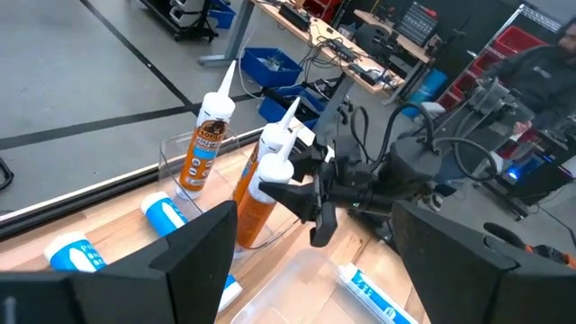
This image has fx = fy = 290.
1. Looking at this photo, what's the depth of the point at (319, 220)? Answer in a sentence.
The distance from the camera to the point at (319, 220) is 0.37 metres.
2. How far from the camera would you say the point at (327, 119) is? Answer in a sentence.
Looking through the camera, the point at (327, 119) is about 2.65 metres away.
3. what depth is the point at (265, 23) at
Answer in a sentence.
The camera sees the point at (265, 23) at a depth of 4.01 metres.
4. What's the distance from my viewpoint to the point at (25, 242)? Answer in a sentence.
The camera sees the point at (25, 242) at a depth of 0.40 metres.
